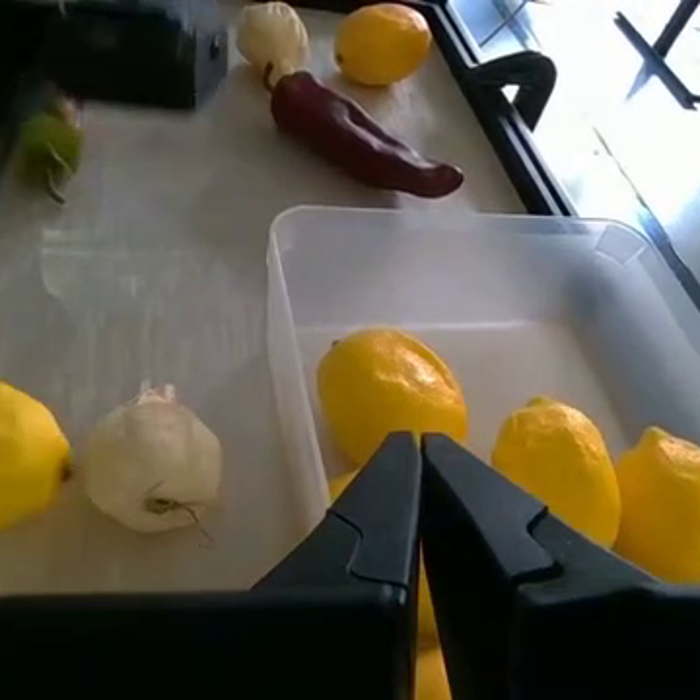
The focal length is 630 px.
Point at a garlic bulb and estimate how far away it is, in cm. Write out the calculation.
Pixel: (150, 463)
Opposite edges: (108, 417), (198, 519)
Size in pixels = √((198 - 108)² + (519 - 417)²) = 136 px
Actual size ≈ 4.8 cm
Distance = focal length · actual size / size in pixels = 630 · 4.8 / 136 = 22.2 cm
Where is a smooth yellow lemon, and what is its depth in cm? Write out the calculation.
Pixel: (553, 457)
Opposite edges: (508, 416), (619, 504)
Size in pixels = √((619 - 508)² + (504 - 416)²) = 142 px
Actual size ≈ 5.3 cm
Distance = focal length · actual size / size in pixels = 630 · 5.3 / 142 = 23.5 cm
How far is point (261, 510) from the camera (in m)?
0.245
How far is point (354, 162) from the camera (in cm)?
36.9
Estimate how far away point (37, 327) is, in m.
0.268
